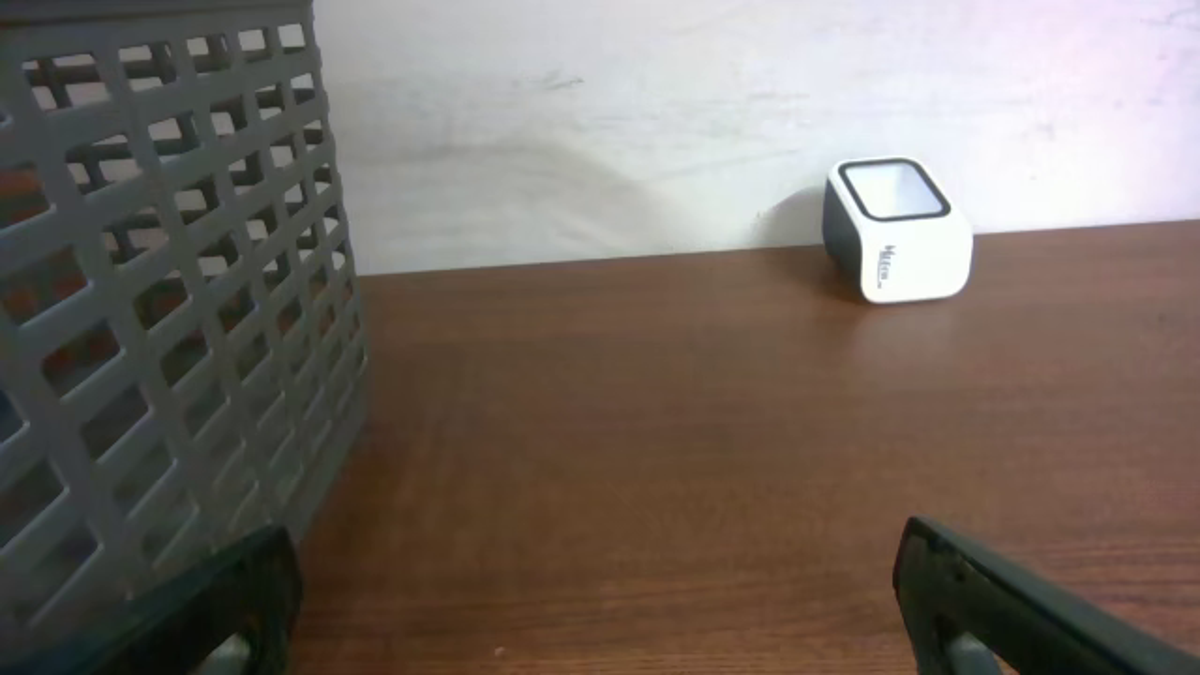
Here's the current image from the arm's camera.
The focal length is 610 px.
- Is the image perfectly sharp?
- No, it looks somewhat soft and grainy.
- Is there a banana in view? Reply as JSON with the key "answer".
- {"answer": "no"}
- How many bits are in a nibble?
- Four bits
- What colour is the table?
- Dark brown
- camera to the scanner at (897, 229) distance pls
Measure in cm.
- about 48.1 centimeters
- Ignore everything else; how wide is the scanner at (897, 229) (cm)?
- about 11.9 centimeters
